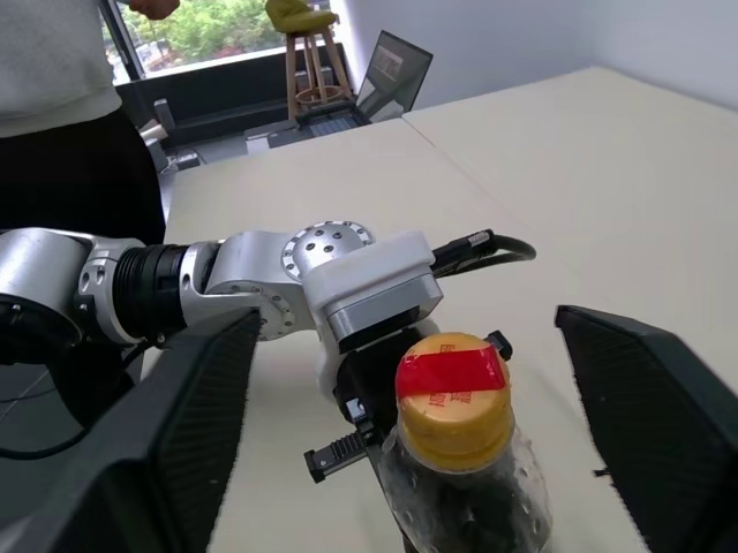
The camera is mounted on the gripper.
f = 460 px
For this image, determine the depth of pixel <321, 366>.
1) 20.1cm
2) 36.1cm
1
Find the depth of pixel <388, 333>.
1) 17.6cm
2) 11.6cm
1
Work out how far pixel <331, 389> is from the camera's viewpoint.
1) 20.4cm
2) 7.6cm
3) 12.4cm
1
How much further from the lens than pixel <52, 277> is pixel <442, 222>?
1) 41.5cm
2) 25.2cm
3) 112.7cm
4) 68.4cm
2
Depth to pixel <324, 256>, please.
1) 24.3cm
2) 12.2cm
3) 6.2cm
1
